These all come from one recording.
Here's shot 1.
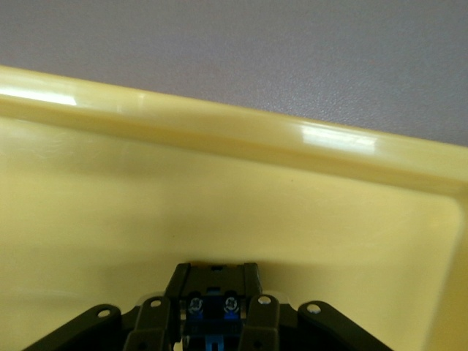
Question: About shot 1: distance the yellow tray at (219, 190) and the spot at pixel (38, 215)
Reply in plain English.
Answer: From the yellow tray at (219, 190) to the spot at pixel (38, 215) it is 10.4cm.

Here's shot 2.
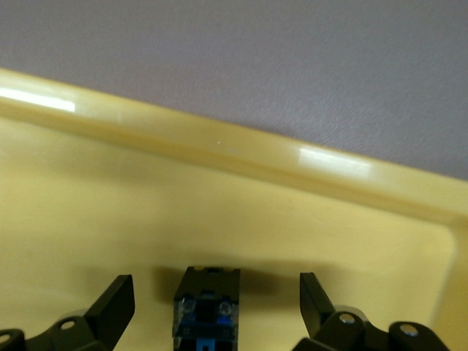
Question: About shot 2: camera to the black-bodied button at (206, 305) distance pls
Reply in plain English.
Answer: The depth at the black-bodied button at (206, 305) is 12.4cm.

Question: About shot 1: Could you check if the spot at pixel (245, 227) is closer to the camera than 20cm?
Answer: yep

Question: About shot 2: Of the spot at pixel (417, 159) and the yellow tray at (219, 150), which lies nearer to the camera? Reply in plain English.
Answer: The spot at pixel (417, 159) and the yellow tray at (219, 150) differ in depth, and the closer of them is the yellow tray at (219, 150).

